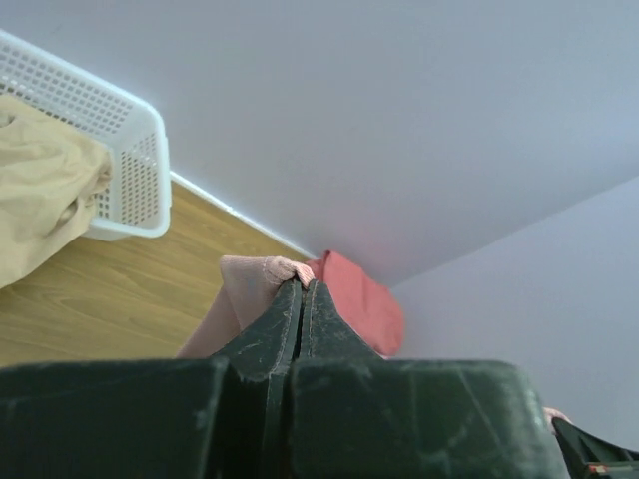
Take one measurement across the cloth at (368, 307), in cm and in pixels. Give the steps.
Actual size ≈ 29.9 cm
Opposite edges: (320, 259), (401, 340)
Size in the image = √((401 - 320)² + (340 - 259)²) = 115 px
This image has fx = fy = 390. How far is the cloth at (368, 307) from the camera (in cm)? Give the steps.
Depth = focal length · actual size / size in the image = 390 · 29.9 / 115 = 101.4 cm
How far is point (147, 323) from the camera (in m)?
0.601
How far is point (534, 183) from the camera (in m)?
0.866
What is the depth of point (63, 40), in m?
0.579
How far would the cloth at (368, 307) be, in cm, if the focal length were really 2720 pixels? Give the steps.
Depth = focal length · actual size / size in the image = 2720 · 29.9 / 115 = 707.2 cm
